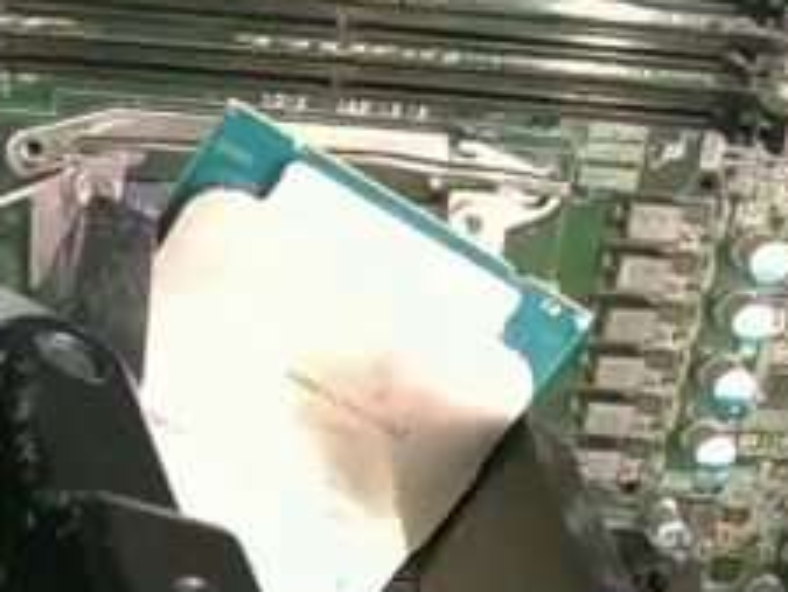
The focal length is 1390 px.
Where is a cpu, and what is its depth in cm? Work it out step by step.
Pixel: (348, 401)
Endpoints: (156, 256), (460, 494)
Size in pixels = sqrt((460 - 156)^2 + (494 - 256)^2) = 386 px
Physical size ≈ 4.2 cm
Depth = focal length * physical size / size in pixels = 1390 * 4.2 / 386 = 15.1 cm
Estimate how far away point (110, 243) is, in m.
0.138
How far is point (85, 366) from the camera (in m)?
0.114
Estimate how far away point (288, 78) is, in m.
0.251
